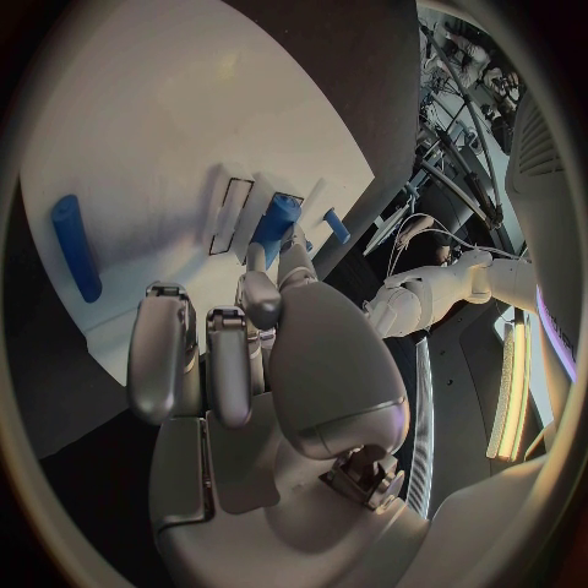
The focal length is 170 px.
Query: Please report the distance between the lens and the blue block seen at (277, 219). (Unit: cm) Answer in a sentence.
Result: The z-distance from the camera to the blue block seen at (277, 219) is 12.1 centimeters.
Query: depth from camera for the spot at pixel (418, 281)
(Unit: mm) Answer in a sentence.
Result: Relative to the camera, the spot at pixel (418, 281) sits at a depth of 301 millimeters.
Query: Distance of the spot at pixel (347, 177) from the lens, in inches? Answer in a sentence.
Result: Along the camera's viewing axis, the spot at pixel (347, 177) is 7.7 inches out.
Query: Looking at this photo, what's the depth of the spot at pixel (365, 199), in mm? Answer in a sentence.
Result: From the viewpoint of this photo, the spot at pixel (365, 199) is 326 millimeters away.
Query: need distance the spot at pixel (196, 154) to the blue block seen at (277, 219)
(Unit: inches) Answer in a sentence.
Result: The distance separating the spot at pixel (196, 154) and the blue block seen at (277, 219) is roughly 2.7 inches.
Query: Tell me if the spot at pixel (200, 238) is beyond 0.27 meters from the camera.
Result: no
